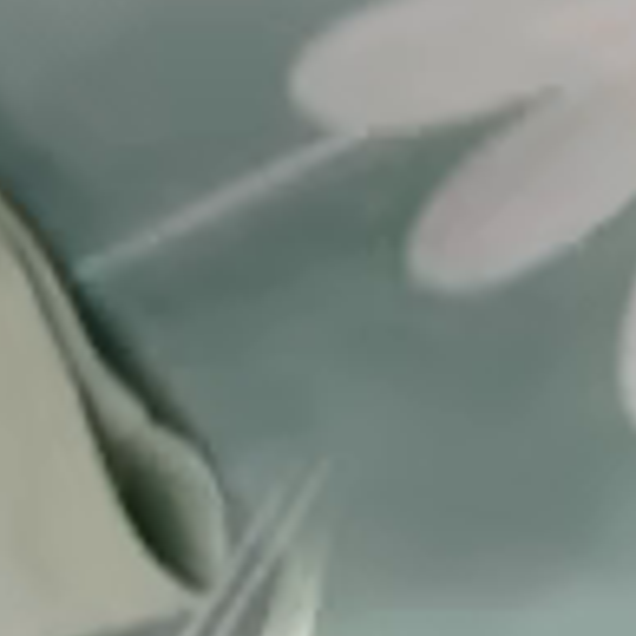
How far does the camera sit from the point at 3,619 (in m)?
0.220

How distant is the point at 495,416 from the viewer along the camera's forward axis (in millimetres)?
185

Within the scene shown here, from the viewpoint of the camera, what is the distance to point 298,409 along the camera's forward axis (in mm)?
193

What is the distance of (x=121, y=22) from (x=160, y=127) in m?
0.012

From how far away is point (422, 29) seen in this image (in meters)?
0.165

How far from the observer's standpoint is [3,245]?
19.0 cm

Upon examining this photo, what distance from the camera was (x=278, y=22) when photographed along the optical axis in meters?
0.169

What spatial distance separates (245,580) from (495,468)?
4.3 cm

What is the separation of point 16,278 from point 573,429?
7.1cm

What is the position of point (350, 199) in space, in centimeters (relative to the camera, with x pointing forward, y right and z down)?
(17.7, 0.4, -1.3)

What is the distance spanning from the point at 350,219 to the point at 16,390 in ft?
0.171

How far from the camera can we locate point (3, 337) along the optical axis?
19.5cm

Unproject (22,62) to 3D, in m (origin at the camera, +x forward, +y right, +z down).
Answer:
(0.181, -0.034, -0.029)

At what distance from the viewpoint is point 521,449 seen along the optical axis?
0.186 m

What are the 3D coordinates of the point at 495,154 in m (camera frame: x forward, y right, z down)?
(0.169, 0.020, -0.018)

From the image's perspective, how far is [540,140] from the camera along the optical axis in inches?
6.55

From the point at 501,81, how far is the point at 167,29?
1.49 inches
